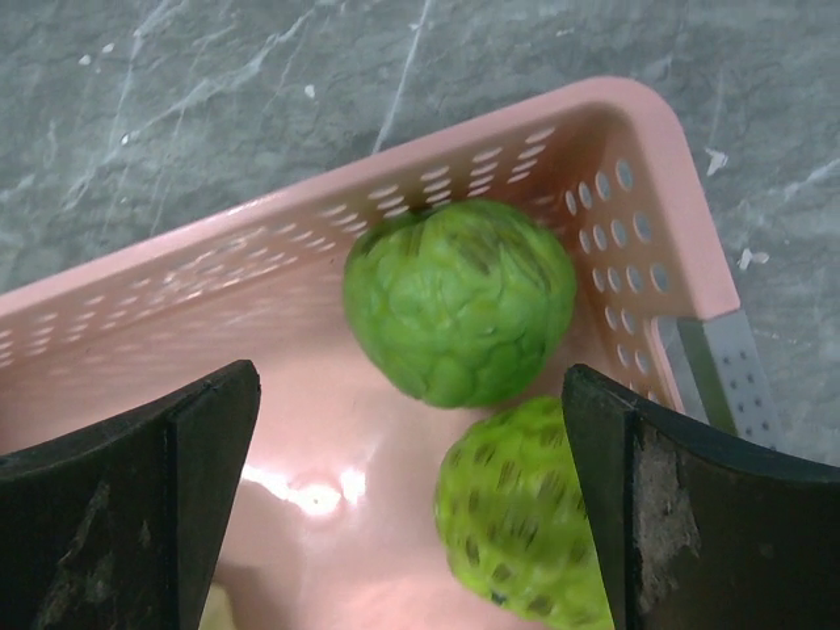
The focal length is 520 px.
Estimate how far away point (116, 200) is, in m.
0.212
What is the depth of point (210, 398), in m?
0.113
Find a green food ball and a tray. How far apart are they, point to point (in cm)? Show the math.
Green food ball: at (461, 315), depth ~ 13.9 cm
Tray: at (655, 196), depth ~ 12.5 cm
Offset across the image ~ 5.5 cm
Depth offset = 13.9 - 12.5 = 1.4 cm
Total distance = sqrt(offset across the image**2 + depth offset**2) = sqrt(5.5**2 + 1.4**2) = 5.7 cm
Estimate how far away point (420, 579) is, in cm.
21.7
